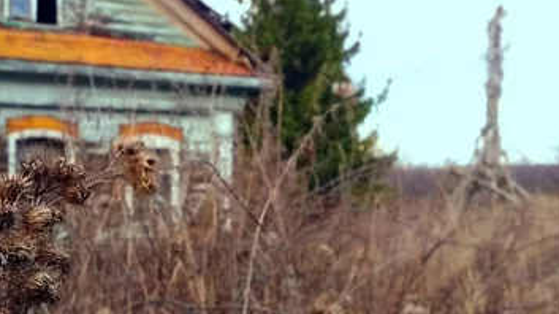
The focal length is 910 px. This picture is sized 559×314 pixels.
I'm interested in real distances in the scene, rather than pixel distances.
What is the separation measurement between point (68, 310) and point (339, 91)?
5984 millimetres

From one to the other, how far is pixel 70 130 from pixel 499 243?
3241mm

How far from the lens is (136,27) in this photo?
11968 millimetres

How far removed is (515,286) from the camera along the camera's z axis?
6.81 m

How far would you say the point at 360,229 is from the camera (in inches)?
244

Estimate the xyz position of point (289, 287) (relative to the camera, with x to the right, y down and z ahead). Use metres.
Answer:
(0.05, 0.65, 4.55)

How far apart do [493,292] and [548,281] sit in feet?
3.07

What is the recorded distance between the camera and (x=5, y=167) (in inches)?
351

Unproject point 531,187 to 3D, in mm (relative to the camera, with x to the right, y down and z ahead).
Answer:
(2603, 319, 9495)

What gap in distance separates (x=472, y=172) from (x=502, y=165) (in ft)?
5.08

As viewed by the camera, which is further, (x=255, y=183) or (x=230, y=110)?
(x=230, y=110)

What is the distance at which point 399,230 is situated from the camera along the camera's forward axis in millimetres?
6323

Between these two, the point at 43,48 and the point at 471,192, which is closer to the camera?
the point at 471,192

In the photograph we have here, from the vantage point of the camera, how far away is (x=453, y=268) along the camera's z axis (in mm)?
6478

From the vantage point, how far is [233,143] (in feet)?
23.5

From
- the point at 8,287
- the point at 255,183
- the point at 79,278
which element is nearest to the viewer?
the point at 8,287

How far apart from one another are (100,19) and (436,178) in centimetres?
603

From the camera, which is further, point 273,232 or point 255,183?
point 255,183

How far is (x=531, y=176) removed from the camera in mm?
9771

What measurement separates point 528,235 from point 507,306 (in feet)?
4.36

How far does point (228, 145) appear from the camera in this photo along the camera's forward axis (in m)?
7.28

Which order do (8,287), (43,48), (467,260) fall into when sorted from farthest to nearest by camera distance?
(43,48), (467,260), (8,287)

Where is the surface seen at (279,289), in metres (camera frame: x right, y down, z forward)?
(0.00, 0.70, 4.81)
